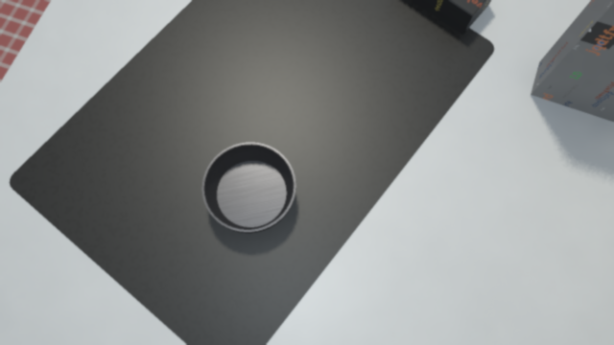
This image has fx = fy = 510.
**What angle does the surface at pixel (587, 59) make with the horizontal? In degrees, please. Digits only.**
90

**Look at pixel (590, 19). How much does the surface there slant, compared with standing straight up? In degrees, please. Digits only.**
0

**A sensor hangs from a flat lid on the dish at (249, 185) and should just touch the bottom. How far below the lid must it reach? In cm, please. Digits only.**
2

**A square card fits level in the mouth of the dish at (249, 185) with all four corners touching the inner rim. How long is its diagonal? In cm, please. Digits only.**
6

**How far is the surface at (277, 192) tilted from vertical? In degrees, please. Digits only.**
90

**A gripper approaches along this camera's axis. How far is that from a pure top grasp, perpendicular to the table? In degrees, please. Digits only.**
18

